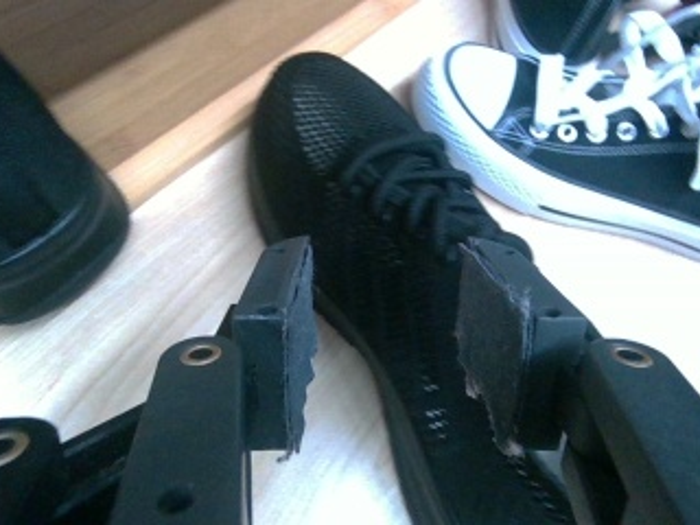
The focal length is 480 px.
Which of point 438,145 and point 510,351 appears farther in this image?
point 438,145

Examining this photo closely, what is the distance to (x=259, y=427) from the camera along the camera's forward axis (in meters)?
0.081

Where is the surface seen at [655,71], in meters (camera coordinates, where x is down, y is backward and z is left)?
(-0.102, -0.254, -0.163)

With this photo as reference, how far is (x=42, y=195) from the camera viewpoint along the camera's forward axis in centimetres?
16.7

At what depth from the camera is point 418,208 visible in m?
0.166

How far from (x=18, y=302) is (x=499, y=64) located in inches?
10.52

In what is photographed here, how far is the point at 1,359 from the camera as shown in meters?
0.203

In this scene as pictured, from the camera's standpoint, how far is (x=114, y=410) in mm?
204

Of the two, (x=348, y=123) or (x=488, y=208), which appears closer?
(x=348, y=123)

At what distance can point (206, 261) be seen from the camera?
0.239 m

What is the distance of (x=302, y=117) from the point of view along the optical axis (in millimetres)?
219

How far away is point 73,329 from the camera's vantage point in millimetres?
214

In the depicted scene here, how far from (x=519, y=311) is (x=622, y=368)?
0.054 feet

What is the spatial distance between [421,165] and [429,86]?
10.1 centimetres

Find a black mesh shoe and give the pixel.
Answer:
(362, 165)

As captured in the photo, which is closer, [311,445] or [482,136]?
[311,445]

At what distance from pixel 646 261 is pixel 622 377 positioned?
277 millimetres

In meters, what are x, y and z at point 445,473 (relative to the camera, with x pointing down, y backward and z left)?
(0.079, -0.176, -0.035)
